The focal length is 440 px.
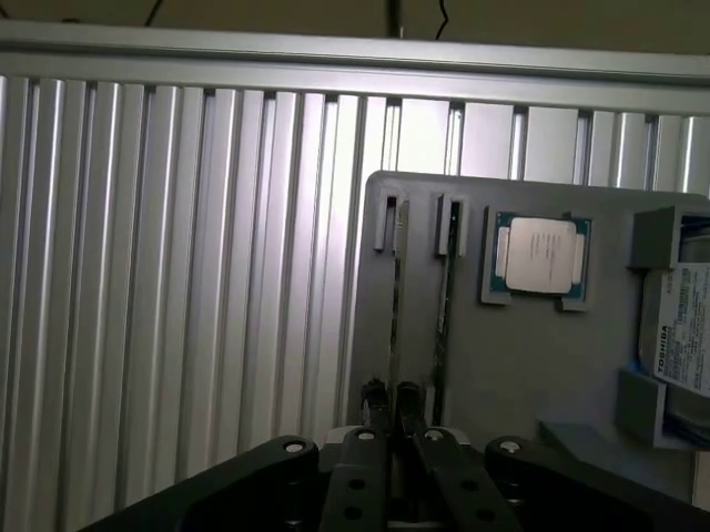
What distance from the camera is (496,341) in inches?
10.46

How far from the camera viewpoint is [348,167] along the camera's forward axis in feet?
0.91

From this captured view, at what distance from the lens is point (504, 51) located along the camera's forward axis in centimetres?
27.0

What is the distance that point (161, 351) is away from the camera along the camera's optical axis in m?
0.28

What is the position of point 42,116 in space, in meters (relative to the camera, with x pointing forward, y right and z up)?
(0.288, -0.208, 0.103)

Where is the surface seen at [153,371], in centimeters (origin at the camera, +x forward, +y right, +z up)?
(28.2, -13.0, -6.6)

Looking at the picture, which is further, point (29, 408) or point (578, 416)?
point (29, 408)

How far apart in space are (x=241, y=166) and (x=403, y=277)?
0.12 meters

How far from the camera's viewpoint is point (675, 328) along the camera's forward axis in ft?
0.73

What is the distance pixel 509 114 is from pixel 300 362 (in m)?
0.20

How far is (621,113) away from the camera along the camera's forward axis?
0.27 m

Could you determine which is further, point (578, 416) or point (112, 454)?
point (112, 454)

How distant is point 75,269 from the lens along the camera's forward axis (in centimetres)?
28.8

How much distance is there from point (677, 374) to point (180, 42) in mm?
345

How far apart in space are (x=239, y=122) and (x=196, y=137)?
0.096 feet

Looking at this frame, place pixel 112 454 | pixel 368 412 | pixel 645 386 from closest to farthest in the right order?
1. pixel 368 412
2. pixel 645 386
3. pixel 112 454

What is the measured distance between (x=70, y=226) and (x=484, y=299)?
0.888ft

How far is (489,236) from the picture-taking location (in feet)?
0.84

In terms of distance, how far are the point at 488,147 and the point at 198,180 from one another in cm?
18.7

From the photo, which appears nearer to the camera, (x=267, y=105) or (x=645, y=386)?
(x=645, y=386)

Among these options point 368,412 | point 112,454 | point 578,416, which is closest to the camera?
point 368,412

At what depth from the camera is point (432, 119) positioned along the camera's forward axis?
274 mm

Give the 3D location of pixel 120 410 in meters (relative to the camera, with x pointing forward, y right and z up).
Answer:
(0.284, -0.153, -0.092)
